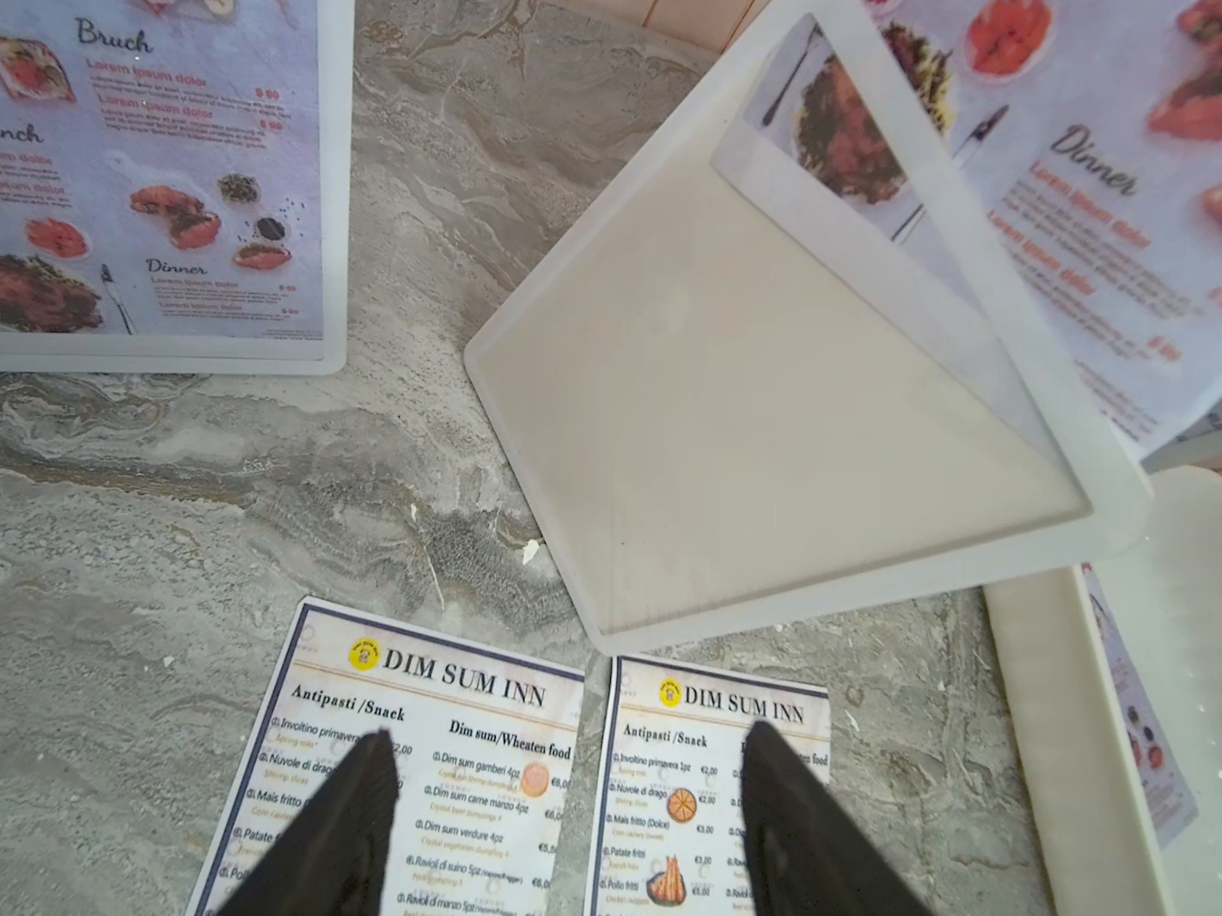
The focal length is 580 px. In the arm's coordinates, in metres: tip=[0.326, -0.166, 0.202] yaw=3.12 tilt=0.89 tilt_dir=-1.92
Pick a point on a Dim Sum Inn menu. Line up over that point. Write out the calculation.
Dim Sum Inn menu: at (475, 709)
Going straight down, the gripper lands at: (415, 692)
Offset right in the picture ≈ 0.027 m
Offset up in the picture ≈ -0.007 m
Picture right, in the arm's axes = (cos(yaw), sin(yaw)) = (cos(3.12), sin(3.12)) = (-1.000, 0.022)
Picture up, in the arm's axes = (-sin(yaw), cos(yaw)) = (-0.022, -1.000)
Move = offset right × picture right + offset up × picture up = 0.027 × (-1.000, 0.022) + (-0.007) × (-0.022, -1.000) = (-0.027, 0.008) m
Target = tip + move = (0.326, -0.166) + (-0.027, 0.008) = (0.299, -0.158) m
Distance to move = √((-0.027)² + 0.008²) = 0.028 m
Lined up before the move (within 0.02 m)? 0.028 ≥ 0.02, so no
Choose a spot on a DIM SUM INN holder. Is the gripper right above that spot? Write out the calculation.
DIM SUM INN holder: at (762, 469)
Going straight down, the gripper lands at: (415, 692)
Offset right in the picture ≈ 0.096 m
Offset up in the picture ≈ 0.070 m
Picture right, in the arm's axes = (cos(yaw), sin(yaw)) = (cos(3.12), sin(3.12)) = (-1.000, 0.022)
Picture up, in the arm's axes = (-sin(yaw), cos(yaw)) = (-0.022, -1.000)
Move = offset right × picture right + offset up × picture up = 0.096 × (-1.000, 0.022) + 0.070 × (-0.022, -1.000) = (-0.098, -0.068) m
Target = tip + move = (0.326, -0.166) + (-0.098, -0.068) = (0.228, -0.234) m
Distance to move = √((-0.098)² + (-0.068)²) = 0.119 m
Lined up (within 0.02 m)? 0.119 ≥ 0.02, so no
